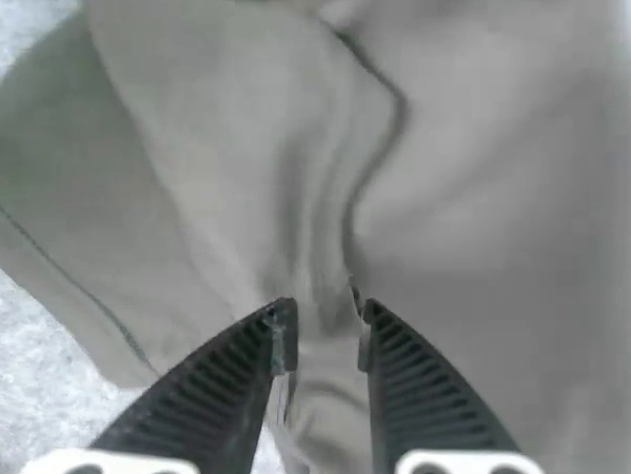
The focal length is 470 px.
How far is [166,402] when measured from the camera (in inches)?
3.52

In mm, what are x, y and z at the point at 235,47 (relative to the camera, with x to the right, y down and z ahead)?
(-23, -55, 138)

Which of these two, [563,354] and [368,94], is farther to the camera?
[563,354]

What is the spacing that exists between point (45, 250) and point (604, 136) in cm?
19.0

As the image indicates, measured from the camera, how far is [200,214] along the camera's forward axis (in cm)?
15.7

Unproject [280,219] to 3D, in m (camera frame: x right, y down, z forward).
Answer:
(-0.011, -0.006, 0.157)

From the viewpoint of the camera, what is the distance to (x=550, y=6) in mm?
131

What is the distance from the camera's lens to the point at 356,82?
0.14 meters

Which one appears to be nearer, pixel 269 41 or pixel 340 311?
pixel 269 41

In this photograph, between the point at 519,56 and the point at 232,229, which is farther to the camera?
the point at 232,229

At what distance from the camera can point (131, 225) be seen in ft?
0.54

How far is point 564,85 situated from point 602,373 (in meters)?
0.11

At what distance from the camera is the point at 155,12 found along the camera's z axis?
134mm

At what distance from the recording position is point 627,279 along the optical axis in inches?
6.46

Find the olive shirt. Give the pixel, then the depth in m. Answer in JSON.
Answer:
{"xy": [489, 194], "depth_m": 0.154}

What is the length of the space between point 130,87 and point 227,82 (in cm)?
2.8

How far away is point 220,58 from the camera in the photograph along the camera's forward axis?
0.458 feet

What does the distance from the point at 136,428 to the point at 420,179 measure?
0.11m
